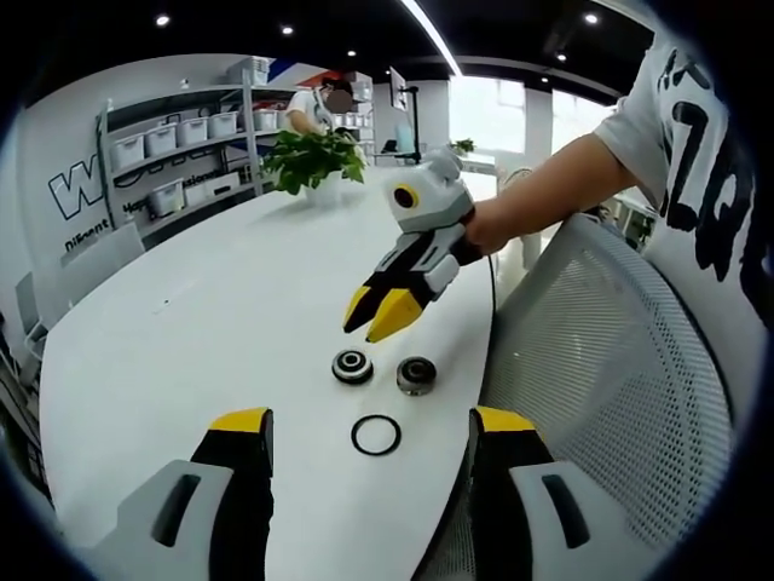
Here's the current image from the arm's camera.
Judging by the image, how wide do you think the small metal wheel seen at (353, 368) is in centimetres? Format: JSON
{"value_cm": 4.4}
